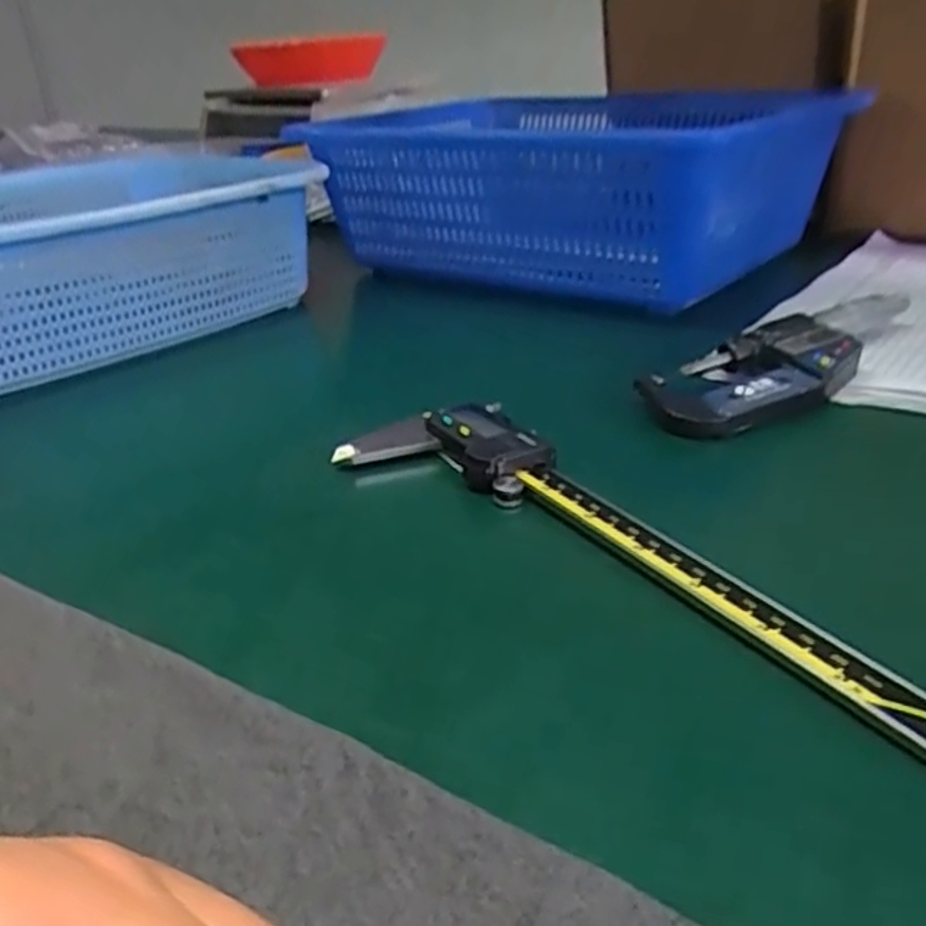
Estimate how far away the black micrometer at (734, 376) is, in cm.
39.1
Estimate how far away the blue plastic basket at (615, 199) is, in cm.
60.4
